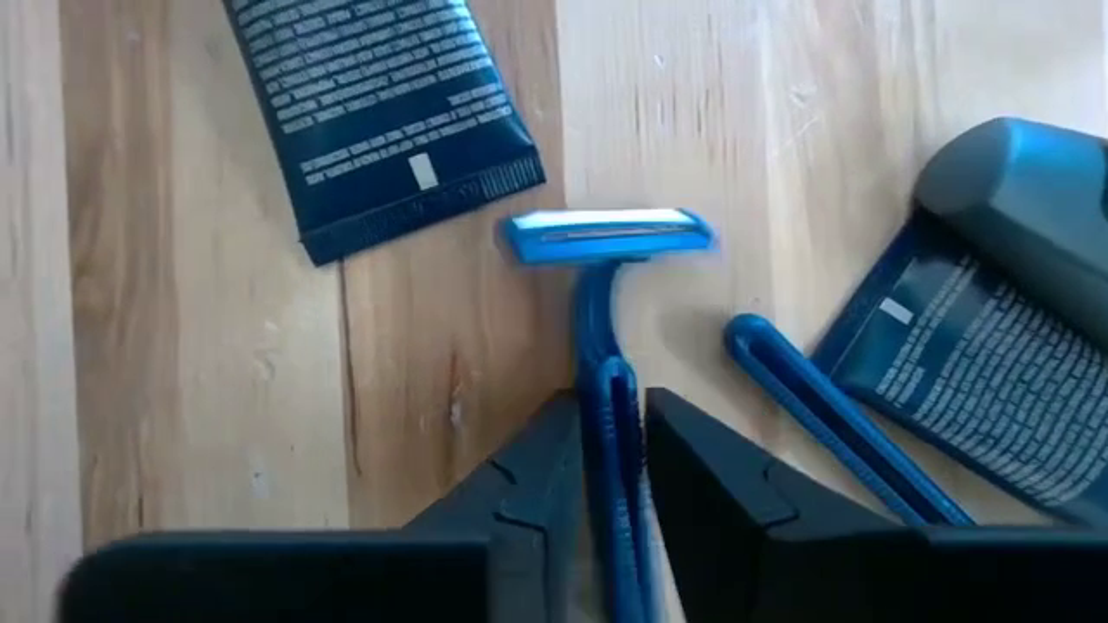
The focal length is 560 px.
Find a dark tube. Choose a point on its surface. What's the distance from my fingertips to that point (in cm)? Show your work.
Where the fingertips would meet: pixel (618, 406), depth ≈ 10.9 cm
Dark tube: pixel (390, 104), depth ≈ 9.5 cm
Forward = object depth − fingertip depth = 9.5 − 10.9 = -1.4 cm
Right of the fingertips ≈ -4.0 cm
Down from the fingertips ≈ -5.4 cm
Straight-line distance = √(forward² + right² + down²) = √((-1.4)² + (-4.0)² + (-5.4)²) = 6.9 cm
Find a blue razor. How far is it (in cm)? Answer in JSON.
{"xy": [608, 234], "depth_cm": 10.4}
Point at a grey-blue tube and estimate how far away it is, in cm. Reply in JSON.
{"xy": [985, 329], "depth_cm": 11.5}
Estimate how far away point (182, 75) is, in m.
0.098
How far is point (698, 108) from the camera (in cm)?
11.6
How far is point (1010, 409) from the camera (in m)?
0.112
